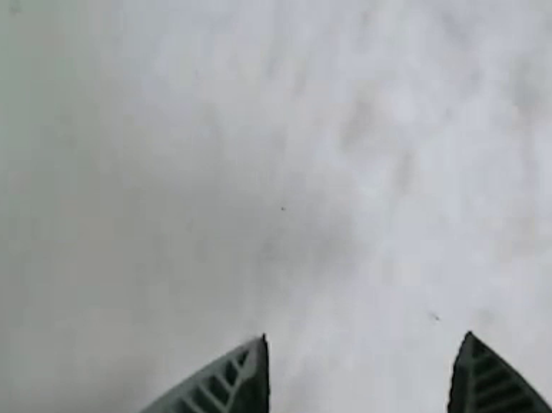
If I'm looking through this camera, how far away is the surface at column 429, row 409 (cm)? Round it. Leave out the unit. 15
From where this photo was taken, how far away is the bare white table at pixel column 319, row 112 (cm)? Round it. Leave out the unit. 15
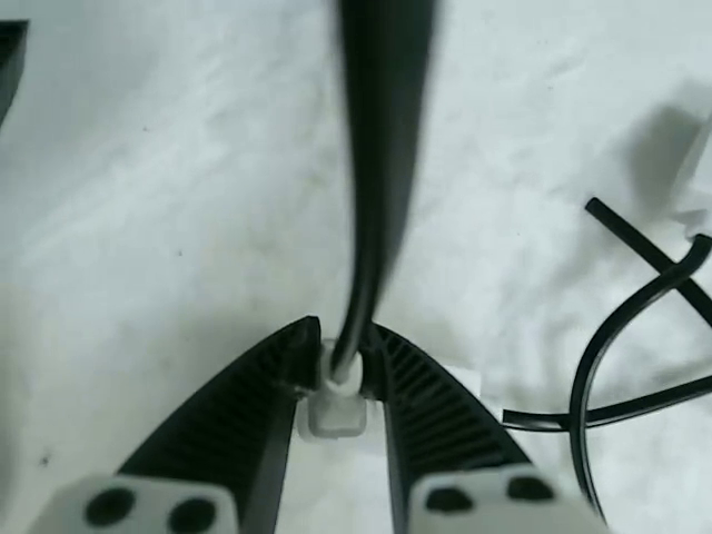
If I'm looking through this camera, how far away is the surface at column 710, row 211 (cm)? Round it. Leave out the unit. 16
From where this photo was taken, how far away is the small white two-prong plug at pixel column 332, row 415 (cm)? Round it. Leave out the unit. 12
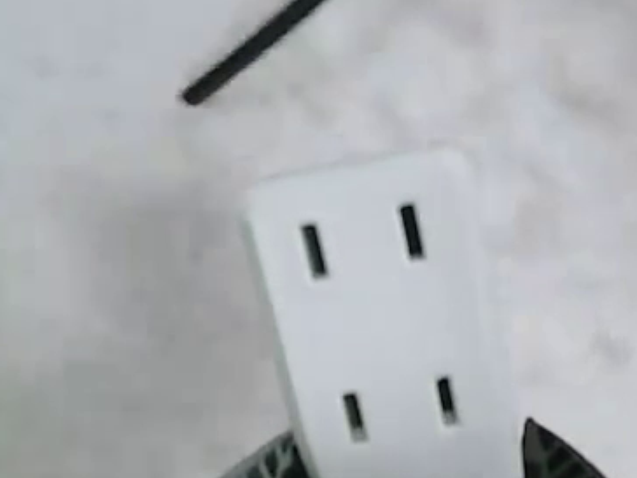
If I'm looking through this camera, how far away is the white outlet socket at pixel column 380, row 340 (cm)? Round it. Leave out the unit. 10
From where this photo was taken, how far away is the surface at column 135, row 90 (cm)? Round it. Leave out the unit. 16
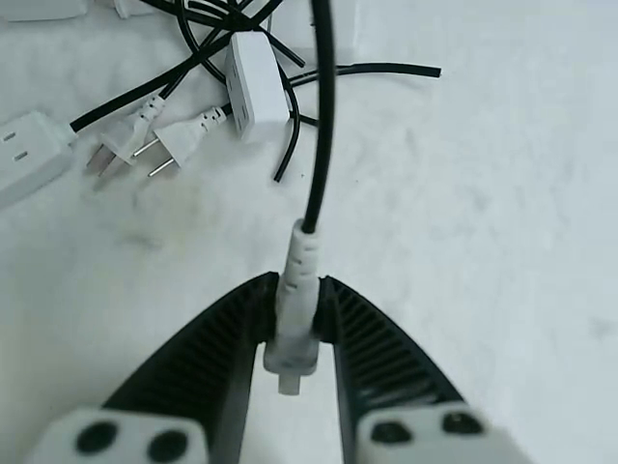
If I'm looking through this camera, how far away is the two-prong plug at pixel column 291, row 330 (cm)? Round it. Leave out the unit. 12
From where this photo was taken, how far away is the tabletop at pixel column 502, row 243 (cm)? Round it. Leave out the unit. 24
